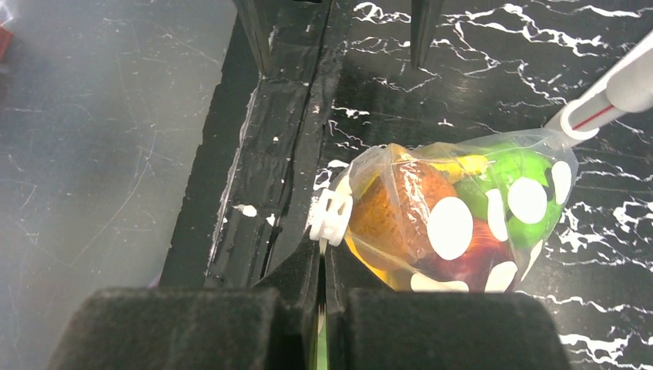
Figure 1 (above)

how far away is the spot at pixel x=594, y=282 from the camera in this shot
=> 324 mm
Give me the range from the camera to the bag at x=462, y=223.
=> 163 mm
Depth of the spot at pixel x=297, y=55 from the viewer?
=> 419 mm
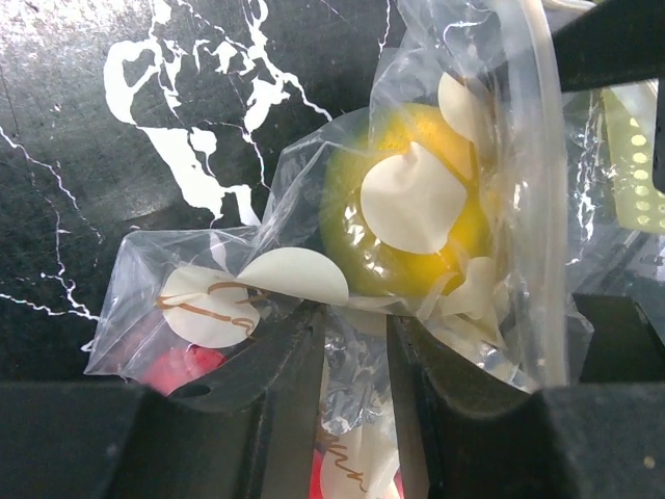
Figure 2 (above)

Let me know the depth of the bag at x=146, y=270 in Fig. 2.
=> 127 mm
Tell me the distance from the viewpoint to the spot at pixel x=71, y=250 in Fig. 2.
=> 117 mm
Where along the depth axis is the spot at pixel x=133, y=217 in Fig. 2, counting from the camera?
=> 125 mm
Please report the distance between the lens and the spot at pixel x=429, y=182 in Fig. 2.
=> 114 mm
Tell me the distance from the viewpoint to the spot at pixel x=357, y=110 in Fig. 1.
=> 392 mm
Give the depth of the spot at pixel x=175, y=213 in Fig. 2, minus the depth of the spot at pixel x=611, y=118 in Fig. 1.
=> -131 mm
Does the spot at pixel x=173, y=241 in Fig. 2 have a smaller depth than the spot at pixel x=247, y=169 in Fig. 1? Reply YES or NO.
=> YES
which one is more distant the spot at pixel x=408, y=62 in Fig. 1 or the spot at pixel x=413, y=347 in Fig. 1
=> the spot at pixel x=408, y=62 in Fig. 1
